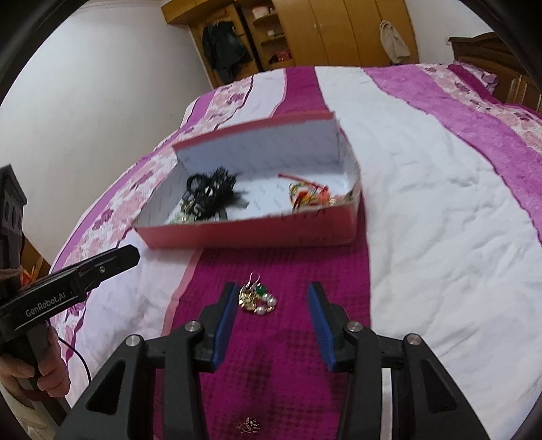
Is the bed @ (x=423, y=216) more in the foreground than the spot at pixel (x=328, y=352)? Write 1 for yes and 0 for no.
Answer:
0
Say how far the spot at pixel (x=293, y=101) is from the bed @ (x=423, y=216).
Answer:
28.9 in
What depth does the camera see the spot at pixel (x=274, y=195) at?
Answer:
10.5 in
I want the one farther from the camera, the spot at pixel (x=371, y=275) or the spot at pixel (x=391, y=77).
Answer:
The spot at pixel (x=391, y=77)
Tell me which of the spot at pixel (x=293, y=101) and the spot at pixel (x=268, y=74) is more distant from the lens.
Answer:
The spot at pixel (x=268, y=74)
